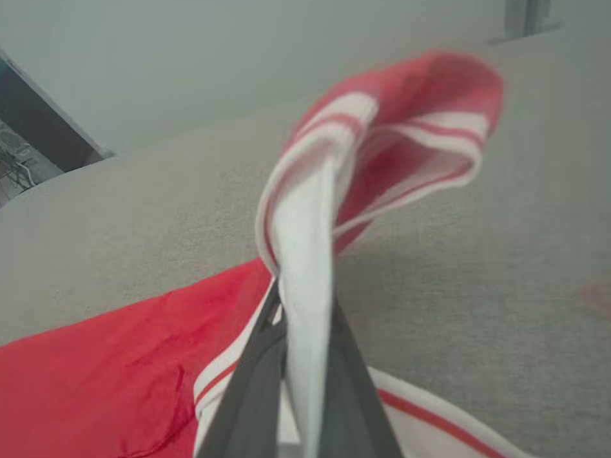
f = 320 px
**Question:** Determine whether the spot at (430, 283) is positioned at a distance of less than 10 inches from the camera.
**Answer:** yes

**Question:** Please tell me whether the spot at (8, 323) or the spot at (493, 201) is farther from the camera.
**Answer:** the spot at (8, 323)

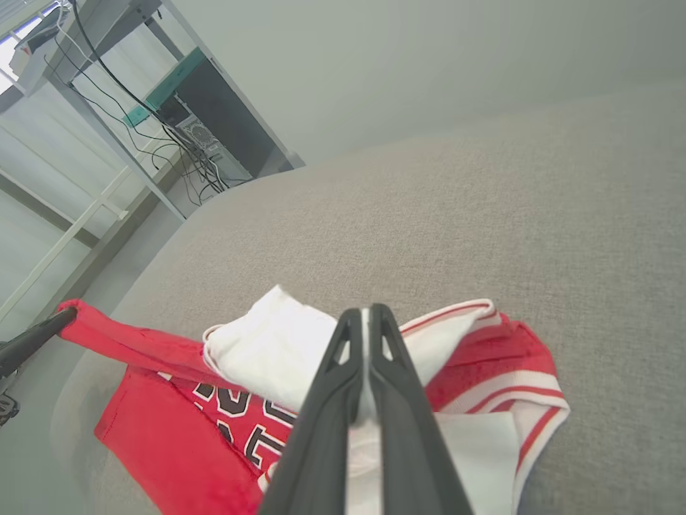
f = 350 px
**Question:** Determine whether the dark computer case @ (220, 121) is positioned at a distance of less than 80 inches from the camera.
**Answer:** yes

**Question:** Please tell me whether the spot at (545, 491) or the spot at (279, 124) is farther from the camera.
**Answer:** the spot at (279, 124)

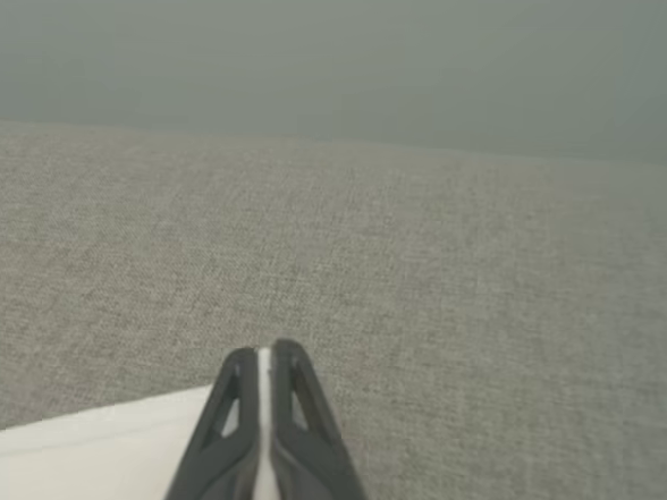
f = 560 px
**Question:** Determine whether the spot at (230, 285) is positioned at a distance of less than 10 inches from the camera.
**Answer:** yes

**Question:** Please tell me whether the spot at (631, 469) or the spot at (222, 214) is farther from the camera.
**Answer:** the spot at (222, 214)

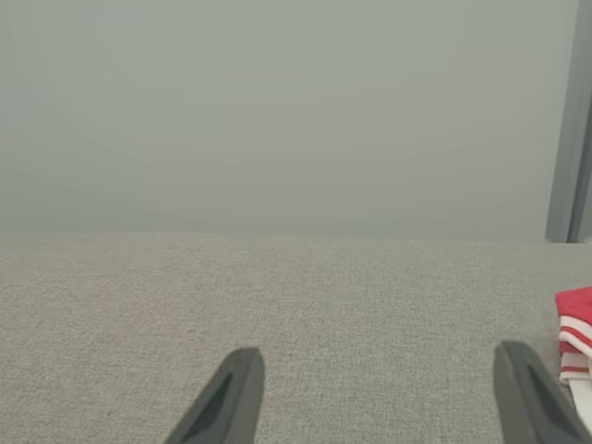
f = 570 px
**Question:** Determine whether the spot at (591, 154) is positioned at a distance of less than 50 inches from the camera.
**Answer:** yes

**Question:** Please tell me whether the spot at (427, 366) or the spot at (266, 242) is farther from the camera.
**Answer:** the spot at (266, 242)

